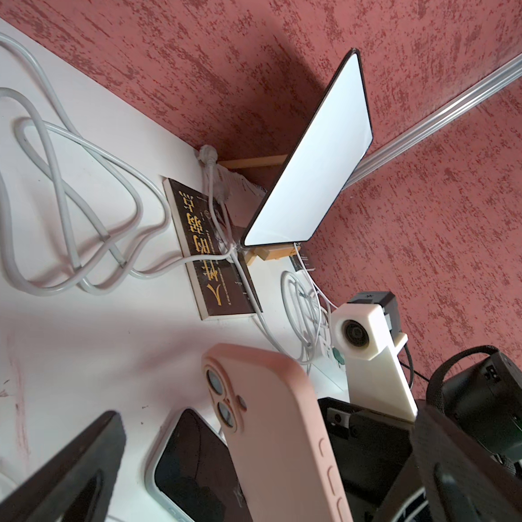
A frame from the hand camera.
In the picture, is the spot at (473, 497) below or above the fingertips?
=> below
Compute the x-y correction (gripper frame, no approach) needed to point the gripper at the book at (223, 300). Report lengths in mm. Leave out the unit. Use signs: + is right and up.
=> [-64, -159]
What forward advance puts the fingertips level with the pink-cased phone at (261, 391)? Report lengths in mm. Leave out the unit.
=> 27
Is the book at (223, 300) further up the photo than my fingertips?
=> yes
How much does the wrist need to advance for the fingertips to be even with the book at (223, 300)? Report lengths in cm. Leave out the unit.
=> 28.7
